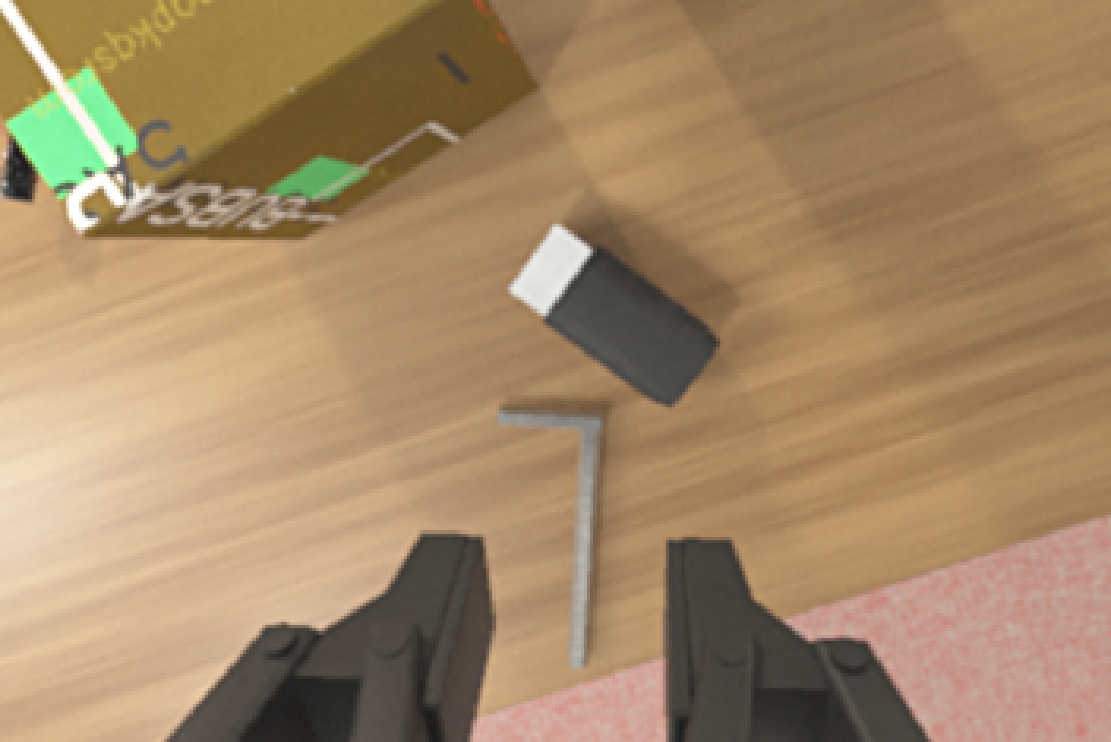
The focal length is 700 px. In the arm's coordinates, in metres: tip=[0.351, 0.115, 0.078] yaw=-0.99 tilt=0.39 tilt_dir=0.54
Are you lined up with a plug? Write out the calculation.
Plug: pixel (617, 317)
Where the gripper would land: (598, 442)
Error right in the image ≈ 0.005 m
Error up in the image ≈ 0.037 m
Image right, in the arm's axes = (cos(yaw), sin(yaw)) = (cos(-0.99), sin(-0.99)) = (0.549, -0.836)
Image up, in the arm's axes = (-sin(yaw), cos(yaw)) = (0.836, 0.549)
Move = error right * image right + error up * image up = 0.005 * (0.549, -0.836) + 0.037 * (0.836, 0.549) = (0.034, 0.016) m
New position = tip + move = (0.351, 0.115) + (0.034, 0.016) = (0.385, 0.131) m
Length of the move = sqrt(0.034^2 + 0.016^2) = 0.038 m
Lined up (within 0.02 m)? 0.038 >= 0.02, so no
